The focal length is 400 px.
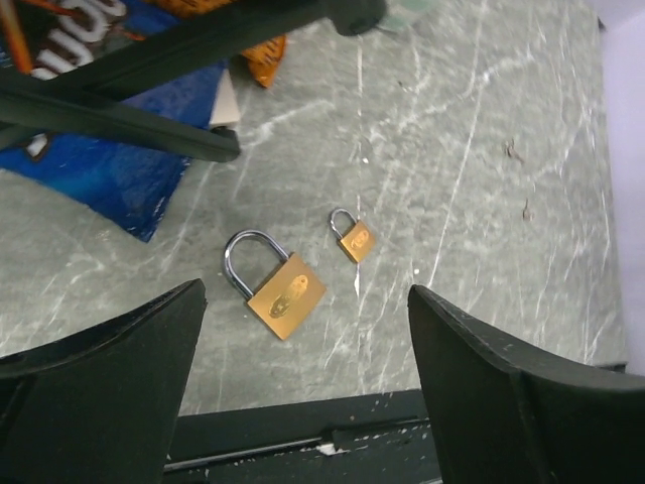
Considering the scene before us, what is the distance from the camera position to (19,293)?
0.905ft

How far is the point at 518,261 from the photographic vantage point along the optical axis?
57.2 centimetres

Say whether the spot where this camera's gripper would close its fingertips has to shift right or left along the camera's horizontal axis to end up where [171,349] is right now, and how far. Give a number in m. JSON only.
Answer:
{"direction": "left", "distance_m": 0.038}

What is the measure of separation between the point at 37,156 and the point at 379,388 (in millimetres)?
366

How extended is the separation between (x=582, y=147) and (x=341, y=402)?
0.64m

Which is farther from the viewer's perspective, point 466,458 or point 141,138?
point 141,138

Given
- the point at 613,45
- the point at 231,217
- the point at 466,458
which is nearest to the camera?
the point at 466,458

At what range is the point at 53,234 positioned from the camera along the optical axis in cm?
29.0

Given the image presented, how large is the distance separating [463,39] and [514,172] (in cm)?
20.9

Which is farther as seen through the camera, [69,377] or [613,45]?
[613,45]

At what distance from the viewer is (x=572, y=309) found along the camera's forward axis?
0.63 meters

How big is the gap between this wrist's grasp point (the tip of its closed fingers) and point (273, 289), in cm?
21.2

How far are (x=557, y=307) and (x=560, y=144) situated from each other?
27.9cm

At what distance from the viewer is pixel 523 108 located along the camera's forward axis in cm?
62.5

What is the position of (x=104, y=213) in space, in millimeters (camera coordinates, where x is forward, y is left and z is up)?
(297, 164, 24)

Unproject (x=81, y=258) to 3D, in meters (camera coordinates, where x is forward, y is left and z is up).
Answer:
(0.297, 0.182, -0.011)

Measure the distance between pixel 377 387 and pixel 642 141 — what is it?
0.74 metres

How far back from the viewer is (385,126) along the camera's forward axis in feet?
1.54

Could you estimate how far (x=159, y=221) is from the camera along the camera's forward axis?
32.8 cm

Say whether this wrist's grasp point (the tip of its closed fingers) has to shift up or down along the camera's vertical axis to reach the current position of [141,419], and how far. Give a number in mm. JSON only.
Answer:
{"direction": "down", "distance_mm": 26}

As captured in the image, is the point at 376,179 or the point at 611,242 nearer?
the point at 376,179

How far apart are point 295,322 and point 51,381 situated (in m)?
0.30

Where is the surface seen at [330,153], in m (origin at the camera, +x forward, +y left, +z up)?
(0.424, -0.010, 0.097)

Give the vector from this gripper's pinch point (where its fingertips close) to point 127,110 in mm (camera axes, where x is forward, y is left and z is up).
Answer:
(69, 102, 92)

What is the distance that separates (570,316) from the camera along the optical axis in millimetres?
628

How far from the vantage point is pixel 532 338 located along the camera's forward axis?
1.871 feet

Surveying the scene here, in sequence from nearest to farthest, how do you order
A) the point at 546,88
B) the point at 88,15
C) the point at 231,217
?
1. the point at 88,15
2. the point at 231,217
3. the point at 546,88
